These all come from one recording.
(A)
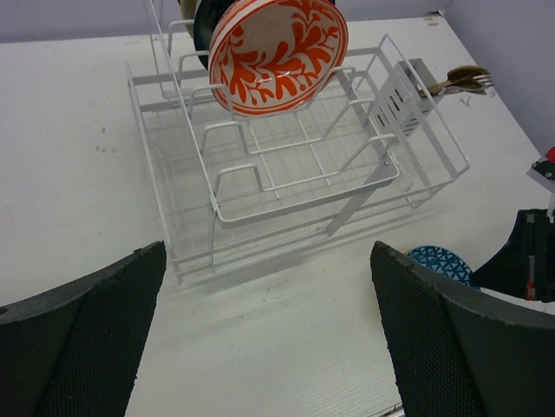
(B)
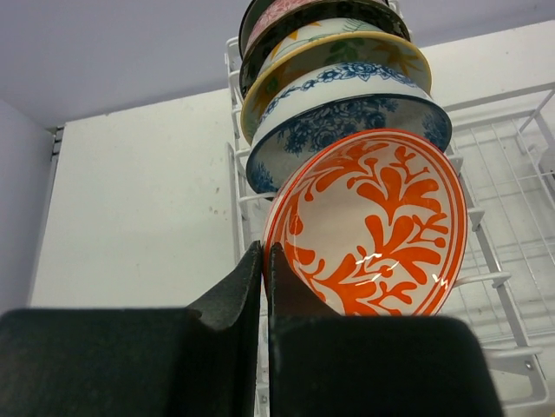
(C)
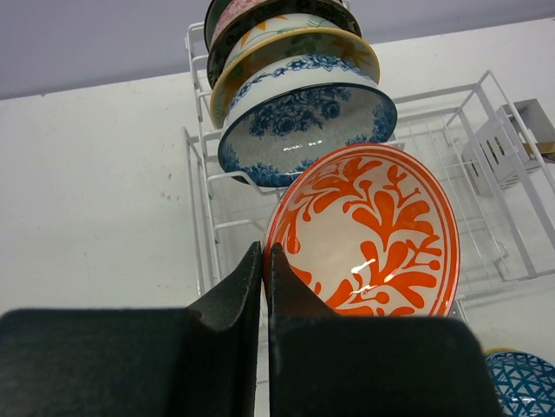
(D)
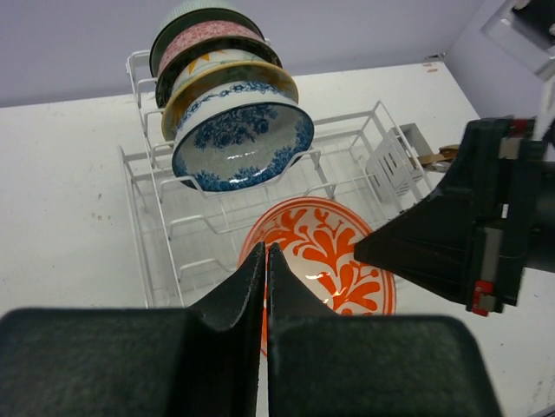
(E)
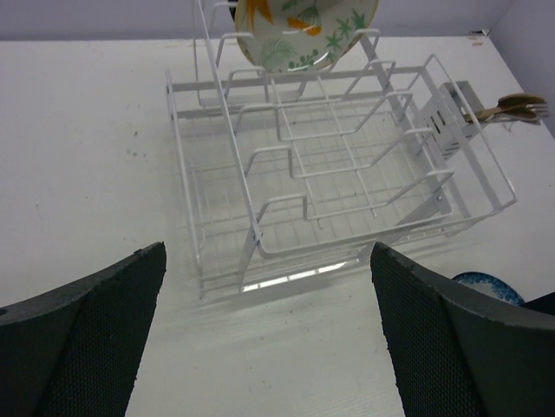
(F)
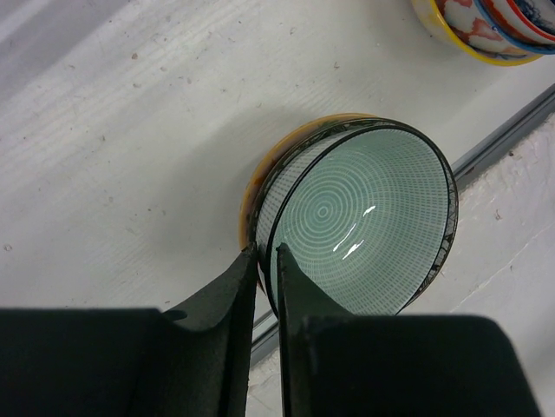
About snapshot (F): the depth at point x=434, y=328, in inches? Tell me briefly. Point x=434, y=328 has a depth from the camera of 1.3 inches.
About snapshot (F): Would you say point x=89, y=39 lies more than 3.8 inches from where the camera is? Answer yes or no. yes
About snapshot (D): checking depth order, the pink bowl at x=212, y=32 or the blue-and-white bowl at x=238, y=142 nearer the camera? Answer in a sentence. Depth-wise, of the pink bowl at x=212, y=32 and the blue-and-white bowl at x=238, y=142, the nearer is the pink bowl.
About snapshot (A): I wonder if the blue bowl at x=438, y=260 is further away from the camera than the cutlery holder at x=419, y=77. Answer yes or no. no
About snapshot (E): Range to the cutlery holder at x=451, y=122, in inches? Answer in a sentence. Along the camera's viewing axis, the cutlery holder at x=451, y=122 is 19.9 inches out.
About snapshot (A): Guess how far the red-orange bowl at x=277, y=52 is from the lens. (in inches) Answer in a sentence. The red-orange bowl at x=277, y=52 lies at roughly 12.0 inches from the camera.
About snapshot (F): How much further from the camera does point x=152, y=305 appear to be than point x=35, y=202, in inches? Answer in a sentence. The depth of point x=152, y=305 minus the depth of point x=35, y=202 comes out to 1.4 inches.
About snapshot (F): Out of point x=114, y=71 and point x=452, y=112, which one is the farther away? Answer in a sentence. From the camera's viewpoint, the farther of point x=114, y=71 and point x=452, y=112 is point x=452, y=112.
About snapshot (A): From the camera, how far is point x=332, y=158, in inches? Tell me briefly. The distance from the camera to point x=332, y=158 is 22.8 inches.
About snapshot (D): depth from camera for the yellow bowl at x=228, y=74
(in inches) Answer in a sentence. From the lens, the yellow bowl at x=228, y=74 is about 9.7 inches away.
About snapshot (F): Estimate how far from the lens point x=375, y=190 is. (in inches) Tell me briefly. Point x=375, y=190 is at a depth of 7.1 inches.
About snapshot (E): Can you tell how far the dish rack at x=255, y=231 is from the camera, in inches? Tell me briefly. The depth of the dish rack at x=255, y=231 is 8.8 inches.
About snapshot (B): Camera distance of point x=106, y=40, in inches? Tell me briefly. The picture puts point x=106, y=40 at a depth of 20.3 inches.
